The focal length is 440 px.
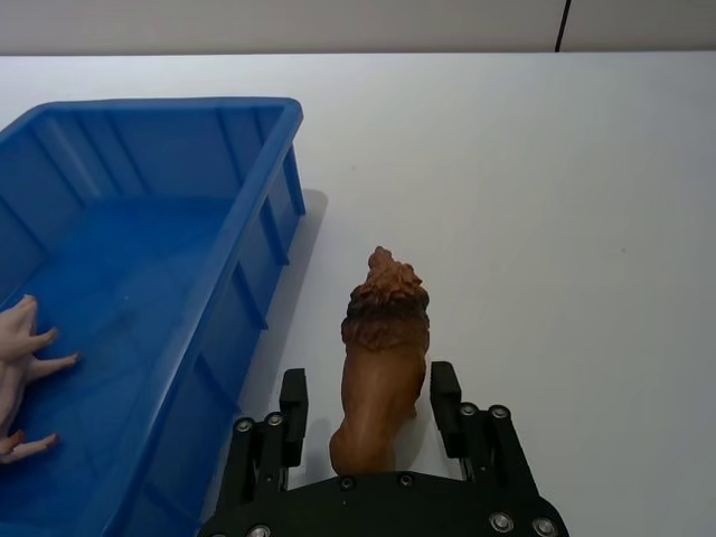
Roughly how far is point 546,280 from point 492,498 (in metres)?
0.171

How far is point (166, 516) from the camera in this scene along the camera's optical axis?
0.148 meters

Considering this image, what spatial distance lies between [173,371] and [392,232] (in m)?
0.177

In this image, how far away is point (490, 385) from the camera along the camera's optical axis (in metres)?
0.208

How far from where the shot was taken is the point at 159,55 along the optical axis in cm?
52.8

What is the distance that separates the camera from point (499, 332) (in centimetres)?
22.9

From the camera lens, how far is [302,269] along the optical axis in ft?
0.879

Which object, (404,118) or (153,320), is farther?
(404,118)

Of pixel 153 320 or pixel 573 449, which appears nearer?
pixel 573 449

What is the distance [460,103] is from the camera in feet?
1.267

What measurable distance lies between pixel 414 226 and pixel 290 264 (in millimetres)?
84

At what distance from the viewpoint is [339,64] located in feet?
1.512

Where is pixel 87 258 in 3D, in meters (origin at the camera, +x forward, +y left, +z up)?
(0.281, 0.173, 0.006)

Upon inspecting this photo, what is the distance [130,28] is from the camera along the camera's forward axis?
511mm

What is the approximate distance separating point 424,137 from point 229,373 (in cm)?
24.6

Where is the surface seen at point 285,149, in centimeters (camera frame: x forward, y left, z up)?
(23.2, 3.7, 6.3)

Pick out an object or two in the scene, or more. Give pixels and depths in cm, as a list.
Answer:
- reddish-brown doll (383, 358): 15.7 cm
- pale pink doll (22, 358): 20.6 cm
- blue box (241, 303): 20.4 cm

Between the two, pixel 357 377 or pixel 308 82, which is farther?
pixel 308 82
